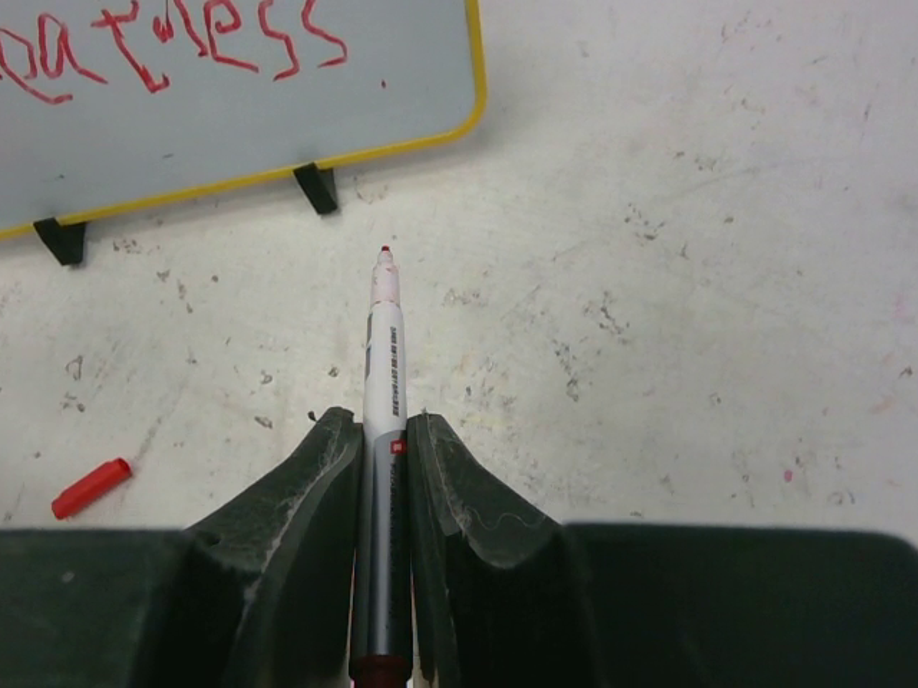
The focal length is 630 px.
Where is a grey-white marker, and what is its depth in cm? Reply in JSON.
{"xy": [385, 344], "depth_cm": 15.5}
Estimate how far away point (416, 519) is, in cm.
10.4
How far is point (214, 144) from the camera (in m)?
0.335
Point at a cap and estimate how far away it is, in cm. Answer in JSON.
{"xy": [91, 488], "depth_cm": 32.5}
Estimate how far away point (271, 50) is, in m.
0.300
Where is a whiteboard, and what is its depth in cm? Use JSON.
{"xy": [224, 131], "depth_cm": 33.0}
